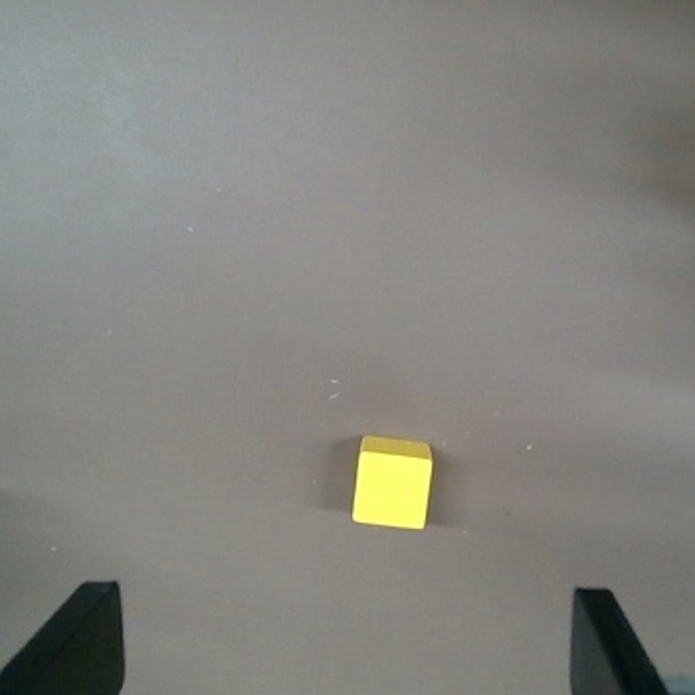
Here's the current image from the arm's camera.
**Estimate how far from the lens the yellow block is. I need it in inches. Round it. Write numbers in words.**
twenty inches

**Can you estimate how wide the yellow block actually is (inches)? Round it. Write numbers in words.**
two inches

